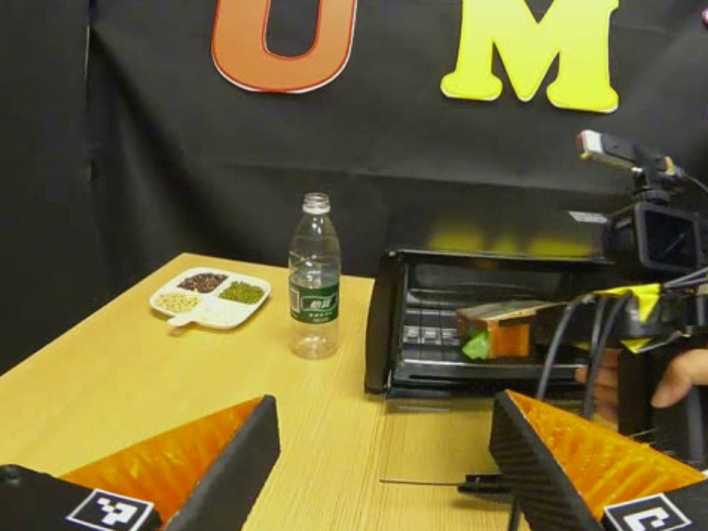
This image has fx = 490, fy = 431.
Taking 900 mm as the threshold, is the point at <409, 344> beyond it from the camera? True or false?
false
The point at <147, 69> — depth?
73.7 cm
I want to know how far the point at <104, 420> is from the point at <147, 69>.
67.5 cm
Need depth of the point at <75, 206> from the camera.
77.8 cm
